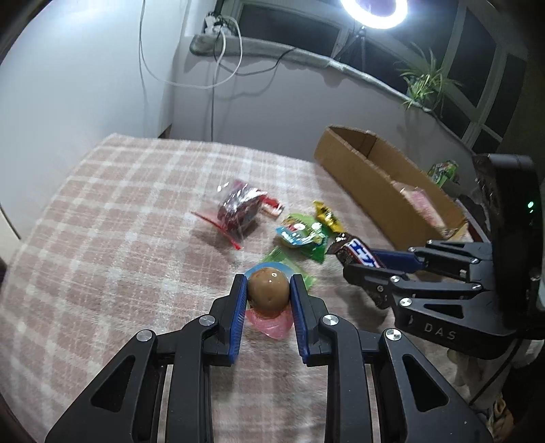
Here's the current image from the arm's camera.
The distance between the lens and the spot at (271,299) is 10 cm.
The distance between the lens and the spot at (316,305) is 9 cm.
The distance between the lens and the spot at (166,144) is 27 cm.
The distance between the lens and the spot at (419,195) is 26 cm.
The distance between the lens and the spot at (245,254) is 18 cm.
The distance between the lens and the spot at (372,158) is 40 cm.
